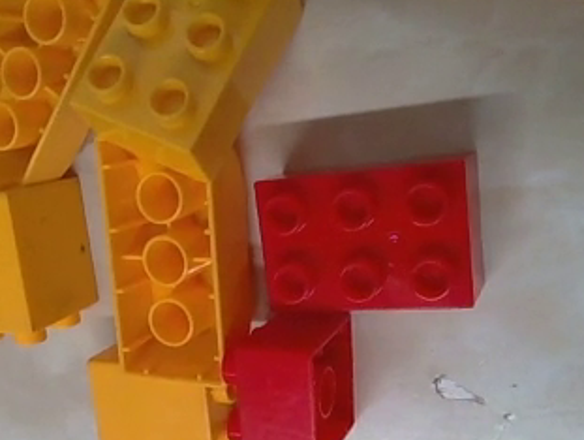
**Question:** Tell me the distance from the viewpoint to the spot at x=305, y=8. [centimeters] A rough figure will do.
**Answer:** 18 cm

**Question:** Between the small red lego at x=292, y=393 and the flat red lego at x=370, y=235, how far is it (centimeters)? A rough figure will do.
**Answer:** 4 cm

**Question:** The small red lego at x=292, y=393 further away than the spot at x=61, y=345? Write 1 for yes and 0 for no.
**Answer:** 0

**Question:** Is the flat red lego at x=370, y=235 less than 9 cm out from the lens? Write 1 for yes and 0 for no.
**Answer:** 0

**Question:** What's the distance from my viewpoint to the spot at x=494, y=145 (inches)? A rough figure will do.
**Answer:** 7 in

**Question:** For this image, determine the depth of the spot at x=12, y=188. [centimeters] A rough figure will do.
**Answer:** 19 cm

